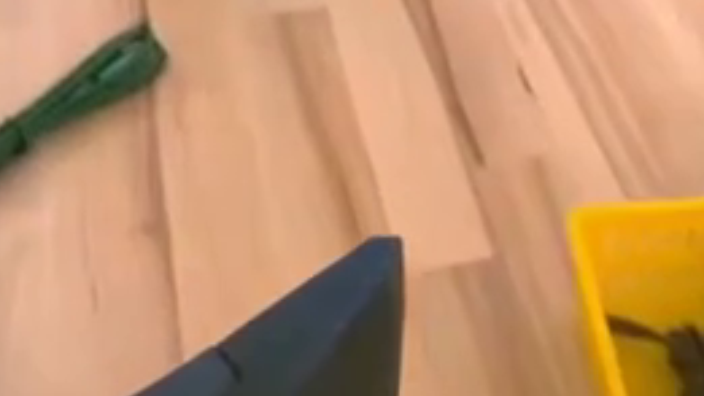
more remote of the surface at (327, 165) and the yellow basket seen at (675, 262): the surface at (327, 165)
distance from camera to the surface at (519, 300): 37.4 cm
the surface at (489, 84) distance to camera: 44.9 cm
